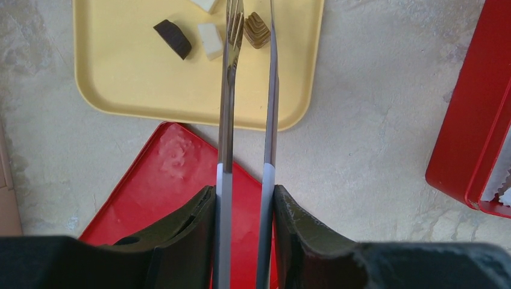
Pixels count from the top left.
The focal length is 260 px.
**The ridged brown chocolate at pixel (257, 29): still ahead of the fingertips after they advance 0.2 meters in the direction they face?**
No.

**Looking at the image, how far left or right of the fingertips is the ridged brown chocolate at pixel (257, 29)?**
Right by 0.006 meters.

